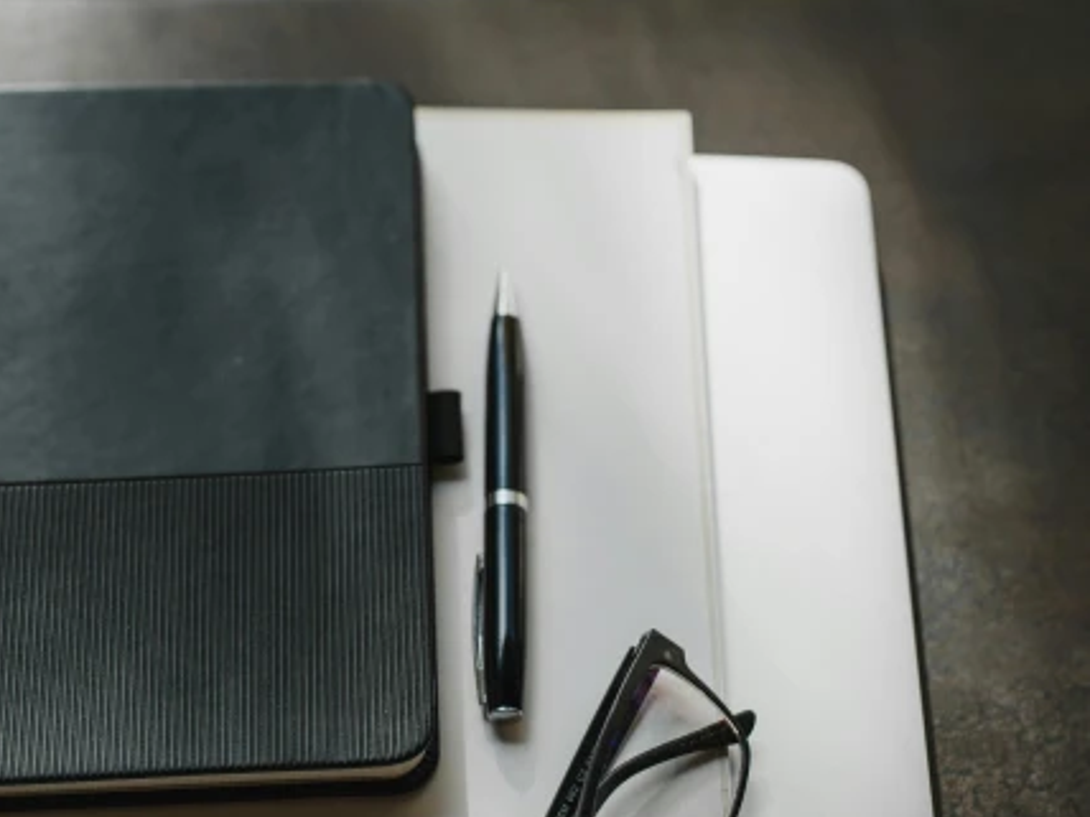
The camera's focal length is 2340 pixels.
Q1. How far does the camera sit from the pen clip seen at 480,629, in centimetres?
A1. 55.7

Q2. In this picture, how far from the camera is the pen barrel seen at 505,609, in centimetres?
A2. 55.2

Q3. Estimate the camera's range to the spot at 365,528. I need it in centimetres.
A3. 54.7

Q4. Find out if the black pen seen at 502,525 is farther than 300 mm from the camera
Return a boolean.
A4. true

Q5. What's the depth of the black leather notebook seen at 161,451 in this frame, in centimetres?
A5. 55.7

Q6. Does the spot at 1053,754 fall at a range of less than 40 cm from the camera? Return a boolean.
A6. false

